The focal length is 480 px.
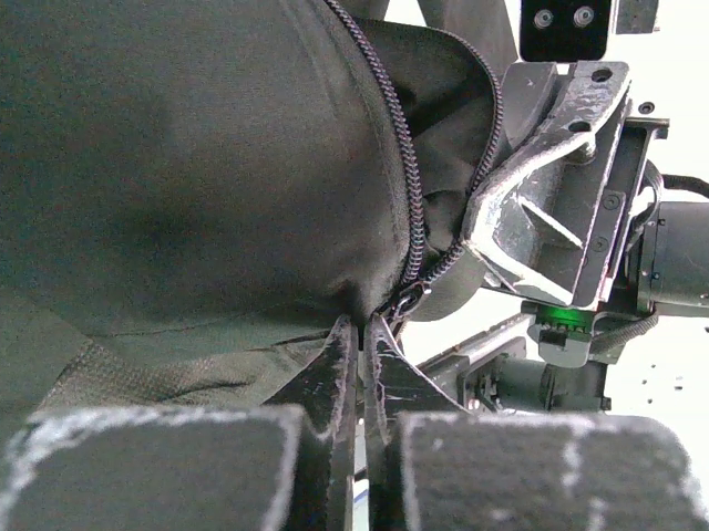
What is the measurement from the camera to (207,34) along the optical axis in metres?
0.119

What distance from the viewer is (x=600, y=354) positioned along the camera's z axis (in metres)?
0.330

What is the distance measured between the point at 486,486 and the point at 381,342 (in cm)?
8.5

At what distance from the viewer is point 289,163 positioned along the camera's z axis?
131 millimetres

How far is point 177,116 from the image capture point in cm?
12.6

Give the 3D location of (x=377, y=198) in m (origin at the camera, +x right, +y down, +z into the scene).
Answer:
(0.007, -0.019, 0.136)

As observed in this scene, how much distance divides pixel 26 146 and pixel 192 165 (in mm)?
49

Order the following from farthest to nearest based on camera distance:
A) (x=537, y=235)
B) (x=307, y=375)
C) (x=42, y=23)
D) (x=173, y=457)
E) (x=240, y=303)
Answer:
1. (x=537, y=235)
2. (x=240, y=303)
3. (x=42, y=23)
4. (x=307, y=375)
5. (x=173, y=457)

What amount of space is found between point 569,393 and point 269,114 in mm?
489

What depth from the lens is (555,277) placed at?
7.20 inches

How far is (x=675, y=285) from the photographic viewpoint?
0.244m

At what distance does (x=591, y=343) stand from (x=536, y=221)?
0.583 ft

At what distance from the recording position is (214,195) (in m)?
0.135

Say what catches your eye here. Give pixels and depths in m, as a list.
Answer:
- zipper (401, 166): 0.132 m
- jacket (139, 188): 0.138 m

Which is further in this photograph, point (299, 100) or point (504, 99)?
point (504, 99)

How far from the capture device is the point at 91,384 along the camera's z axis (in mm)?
217

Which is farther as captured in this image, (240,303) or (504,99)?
(504,99)

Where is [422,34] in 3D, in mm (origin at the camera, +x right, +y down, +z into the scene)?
(20, -68, 139)
